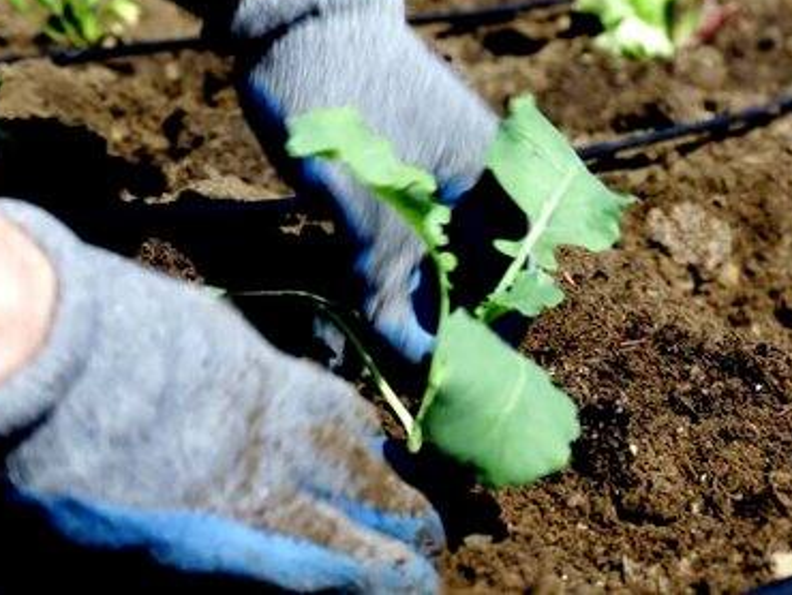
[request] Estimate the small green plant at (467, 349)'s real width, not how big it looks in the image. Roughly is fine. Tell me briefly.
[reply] 0.16 m, roughly.
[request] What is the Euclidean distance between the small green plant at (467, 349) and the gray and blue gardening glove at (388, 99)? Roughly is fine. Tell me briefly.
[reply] Roughly 0.15 m.
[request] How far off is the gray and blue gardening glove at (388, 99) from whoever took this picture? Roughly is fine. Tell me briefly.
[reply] Roughly 0.92 m from the viewpoint.
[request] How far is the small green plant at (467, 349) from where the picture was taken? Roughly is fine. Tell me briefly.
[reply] Depth: 0.83 m.
